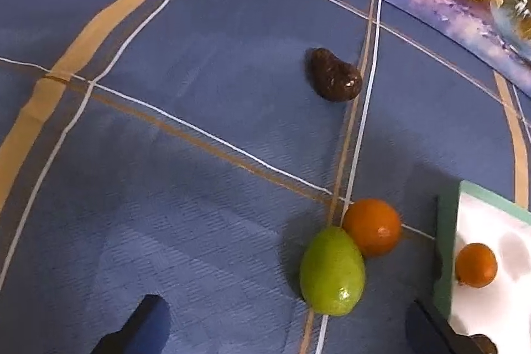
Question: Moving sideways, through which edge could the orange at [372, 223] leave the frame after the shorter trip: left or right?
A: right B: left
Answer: A

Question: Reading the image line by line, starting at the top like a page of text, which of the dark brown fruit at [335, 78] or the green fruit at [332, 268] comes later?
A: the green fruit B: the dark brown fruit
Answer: A

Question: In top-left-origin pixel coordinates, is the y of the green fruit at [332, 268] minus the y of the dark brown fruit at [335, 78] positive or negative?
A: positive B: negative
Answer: A

